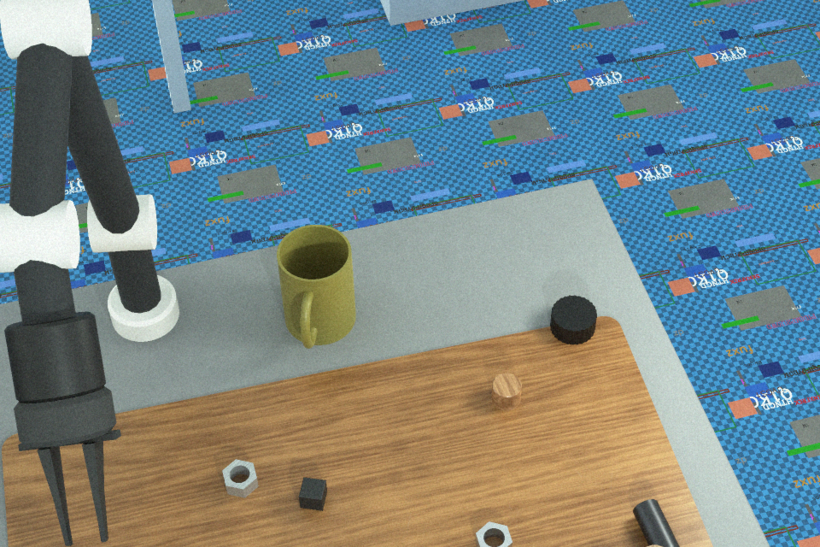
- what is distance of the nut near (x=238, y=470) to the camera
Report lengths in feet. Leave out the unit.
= 4.9
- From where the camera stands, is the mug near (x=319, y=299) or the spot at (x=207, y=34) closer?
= mug near (x=319, y=299)
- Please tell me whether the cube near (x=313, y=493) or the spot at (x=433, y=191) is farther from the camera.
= spot at (x=433, y=191)
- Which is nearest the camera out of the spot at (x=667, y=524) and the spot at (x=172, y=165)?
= spot at (x=667, y=524)
